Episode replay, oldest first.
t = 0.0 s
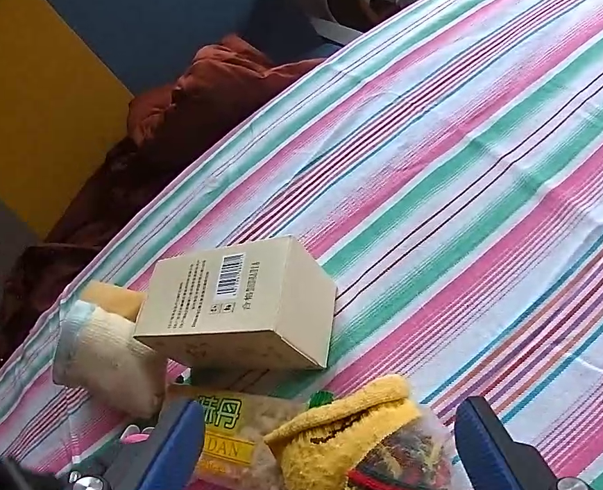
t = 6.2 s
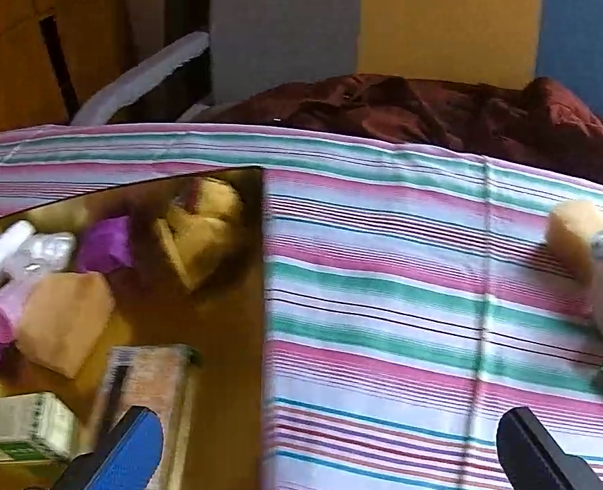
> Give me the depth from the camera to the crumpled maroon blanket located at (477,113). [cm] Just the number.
68.9
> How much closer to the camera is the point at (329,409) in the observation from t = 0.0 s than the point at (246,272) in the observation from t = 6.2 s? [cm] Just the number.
16.3
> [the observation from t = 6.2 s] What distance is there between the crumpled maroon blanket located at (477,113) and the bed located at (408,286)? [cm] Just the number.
53.8
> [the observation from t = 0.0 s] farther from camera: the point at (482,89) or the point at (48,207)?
point at (48,207)
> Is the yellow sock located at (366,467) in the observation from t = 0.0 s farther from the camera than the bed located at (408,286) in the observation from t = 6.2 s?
No.
